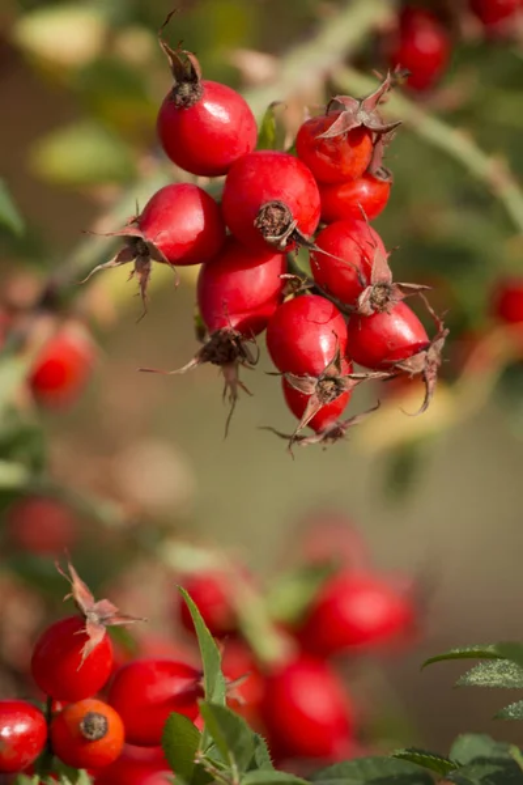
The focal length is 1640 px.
The camera's distance to the cluster of rose hip at pixel 269,247 comes out to 22.9cm.
The camera's distance to the green leaf at pixel 207,656 comes out to 21.8cm.
The camera's distance to the dry brown calyx at pixel 426,361 comes out to 23.4cm.
The camera's distance to the ripe red berry at pixel 170,232 comes out to 23.0cm.
The camera's distance to the dried sepal crown at pixel 93,610 comes out to 22.6cm.
The camera's distance to point 353,122 comes out to 22.9cm.
The camera is separated from point 247,292 by 23.3cm.
